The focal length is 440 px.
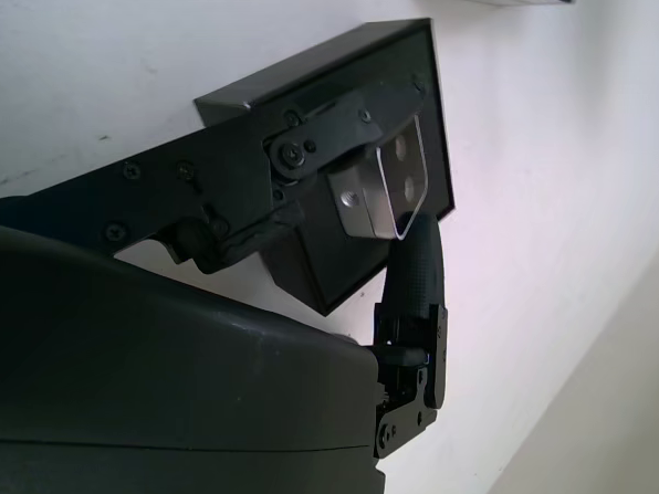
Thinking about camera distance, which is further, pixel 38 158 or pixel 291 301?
pixel 291 301

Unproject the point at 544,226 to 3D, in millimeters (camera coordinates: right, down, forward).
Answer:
(199, -19, 393)

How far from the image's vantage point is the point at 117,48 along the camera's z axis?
13.0 centimetres

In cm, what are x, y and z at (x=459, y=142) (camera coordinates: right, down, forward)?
(7.9, -6.4, 26.2)

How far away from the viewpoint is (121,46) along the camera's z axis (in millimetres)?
131

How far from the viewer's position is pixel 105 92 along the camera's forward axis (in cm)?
13.2

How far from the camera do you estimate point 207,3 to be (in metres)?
0.142

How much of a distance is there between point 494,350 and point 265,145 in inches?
14.92

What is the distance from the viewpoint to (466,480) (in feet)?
1.495

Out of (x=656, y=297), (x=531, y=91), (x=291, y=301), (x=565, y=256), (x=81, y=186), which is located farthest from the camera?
(x=656, y=297)

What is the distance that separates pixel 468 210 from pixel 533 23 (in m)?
0.127

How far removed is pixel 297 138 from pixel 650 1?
475 millimetres

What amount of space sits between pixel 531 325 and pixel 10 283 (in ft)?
1.583

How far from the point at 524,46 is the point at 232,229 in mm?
272

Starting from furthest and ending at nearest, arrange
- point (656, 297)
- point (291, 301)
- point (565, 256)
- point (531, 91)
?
point (656, 297) → point (565, 256) → point (531, 91) → point (291, 301)

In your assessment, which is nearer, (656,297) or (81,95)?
(81,95)

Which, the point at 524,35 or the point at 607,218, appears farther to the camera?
the point at 607,218

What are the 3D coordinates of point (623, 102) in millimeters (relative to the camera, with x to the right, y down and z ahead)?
(300, -148, 427)

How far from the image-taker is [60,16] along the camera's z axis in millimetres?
119

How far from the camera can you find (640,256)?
70.4 cm

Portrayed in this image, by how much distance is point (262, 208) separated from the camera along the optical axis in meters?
0.087

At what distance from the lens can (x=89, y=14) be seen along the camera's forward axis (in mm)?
123

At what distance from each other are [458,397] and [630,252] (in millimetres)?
467
